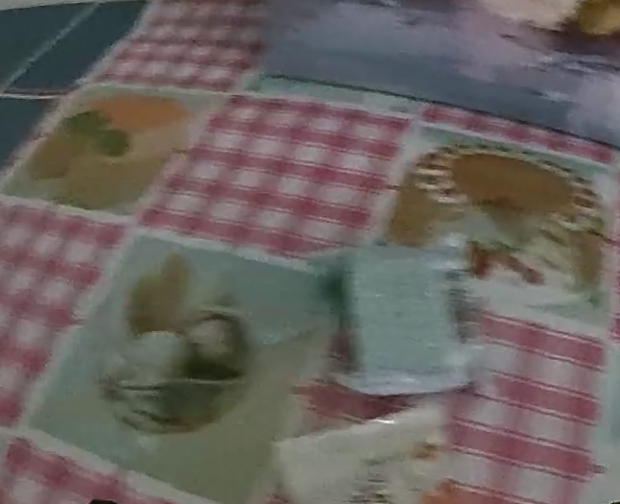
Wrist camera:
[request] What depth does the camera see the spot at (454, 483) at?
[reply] around 20.8 cm
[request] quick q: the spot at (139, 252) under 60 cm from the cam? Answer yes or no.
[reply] yes
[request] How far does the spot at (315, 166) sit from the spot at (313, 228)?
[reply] around 4.6 cm
